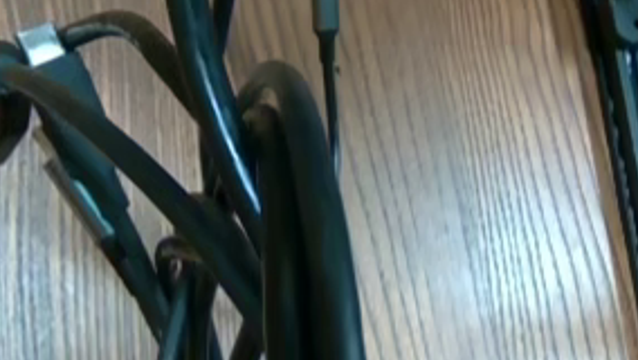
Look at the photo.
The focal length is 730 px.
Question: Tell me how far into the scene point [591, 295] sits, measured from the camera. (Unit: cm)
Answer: 36.7

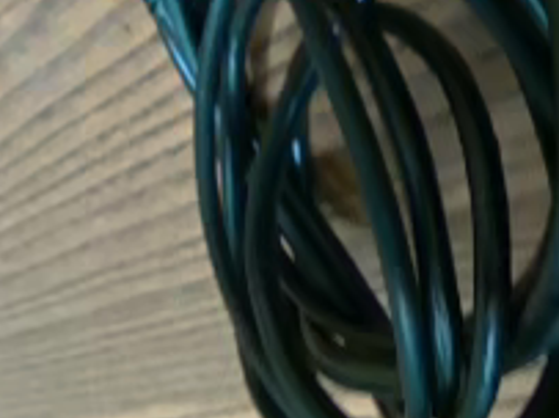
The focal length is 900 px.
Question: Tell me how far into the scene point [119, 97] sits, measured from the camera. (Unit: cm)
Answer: 23.1

